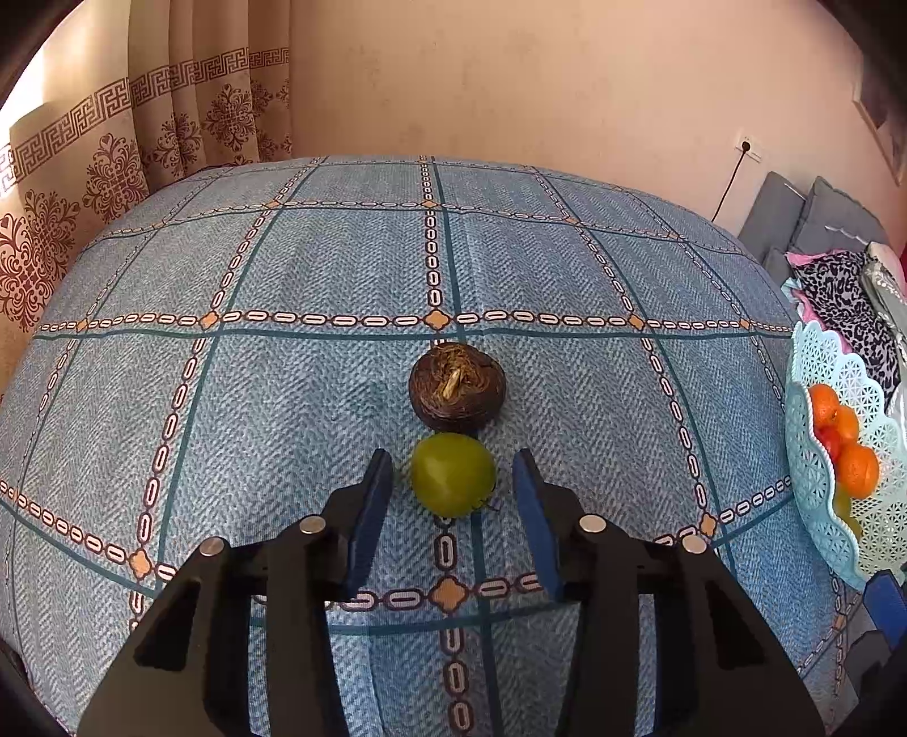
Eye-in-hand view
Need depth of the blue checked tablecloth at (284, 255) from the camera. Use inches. 7.5 inches
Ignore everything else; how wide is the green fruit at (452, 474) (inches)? 1.1 inches
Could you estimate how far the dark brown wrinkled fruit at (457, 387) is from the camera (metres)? 0.131 metres
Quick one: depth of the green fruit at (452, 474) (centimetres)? 10.8 centimetres
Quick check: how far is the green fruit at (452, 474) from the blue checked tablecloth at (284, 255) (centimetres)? 16.8 centimetres
